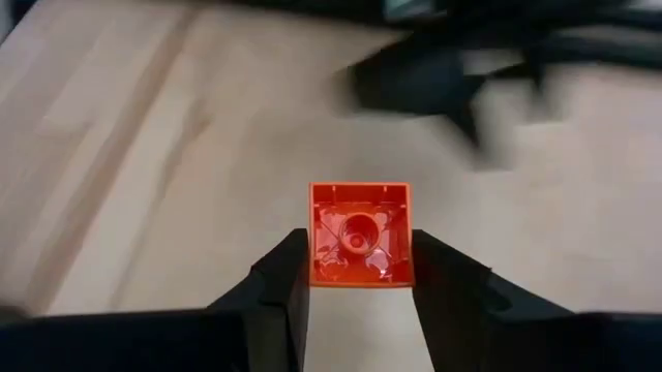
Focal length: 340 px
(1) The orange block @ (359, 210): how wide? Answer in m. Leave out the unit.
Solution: 0.031
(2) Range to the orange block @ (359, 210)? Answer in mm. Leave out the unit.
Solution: 107
